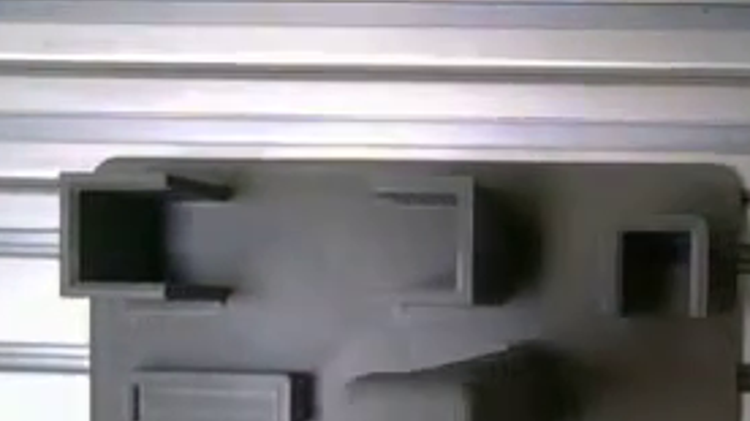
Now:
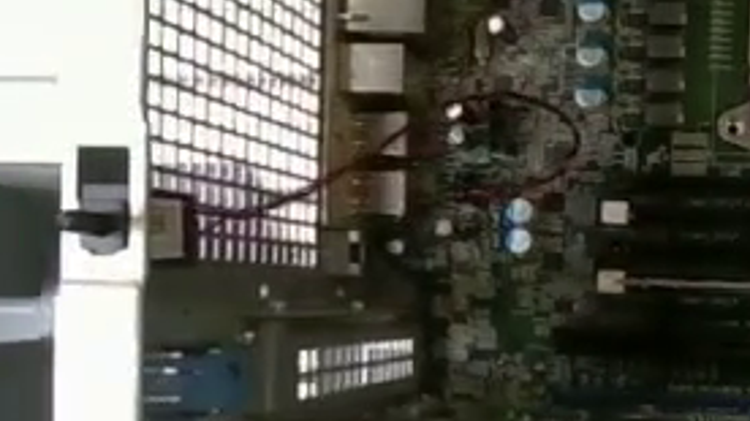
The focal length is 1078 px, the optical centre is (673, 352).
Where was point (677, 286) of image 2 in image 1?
out of view
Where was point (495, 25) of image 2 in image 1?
out of view
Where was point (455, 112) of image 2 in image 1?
out of view
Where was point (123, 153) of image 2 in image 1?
out of view
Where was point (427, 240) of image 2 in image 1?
out of view
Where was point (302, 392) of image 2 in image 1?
out of view
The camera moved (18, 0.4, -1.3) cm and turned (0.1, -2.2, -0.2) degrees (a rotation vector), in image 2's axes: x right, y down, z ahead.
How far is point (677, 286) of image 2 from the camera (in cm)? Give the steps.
Same point in image 1: out of view, so can't triangulate
Depth by eye ≈ 32.6 cm
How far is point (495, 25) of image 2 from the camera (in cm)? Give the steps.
Same point in image 1: out of view, so can't triangulate
Depth by eye ≈ 32.7 cm
